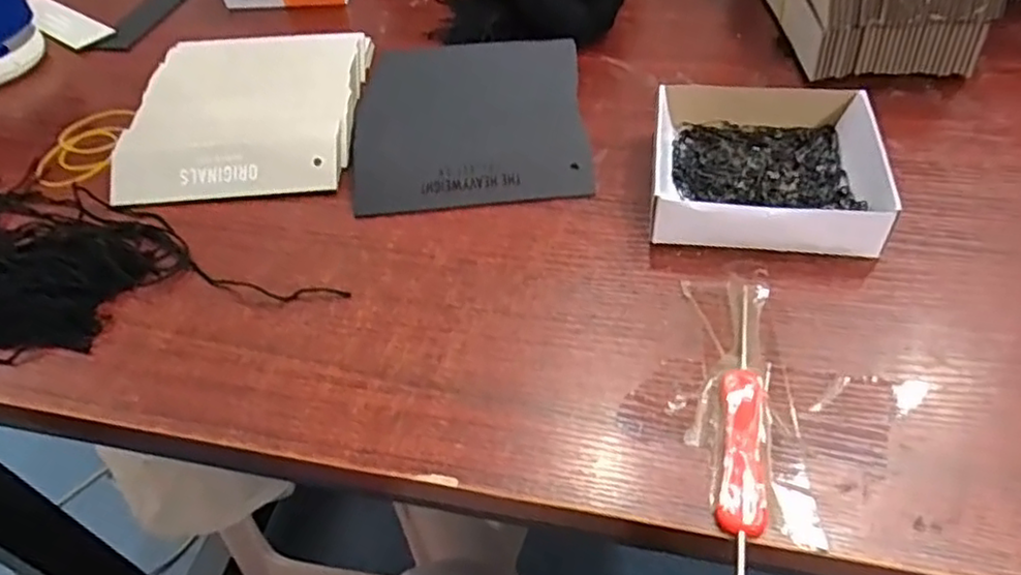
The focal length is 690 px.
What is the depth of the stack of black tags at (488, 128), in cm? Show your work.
Endpoints: (352, 143), (590, 143)
Real size ≈ 13.8 cm
Size in pixels = 590 - 352 = 238 px
Depth = focal length · real size / size in pixels = 690 · 13.8 / 238 = 40.0 cm
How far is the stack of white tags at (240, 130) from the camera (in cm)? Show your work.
Endpoints: (111, 203), (368, 37)
Real size ≈ 18.4 cm
Size in pixels = √((368 - 111)² + (203 - 37)²) = 306 px
Depth = focal length · real size / size in pixels = 690 · 18.4 / 306 = 41.5 cm
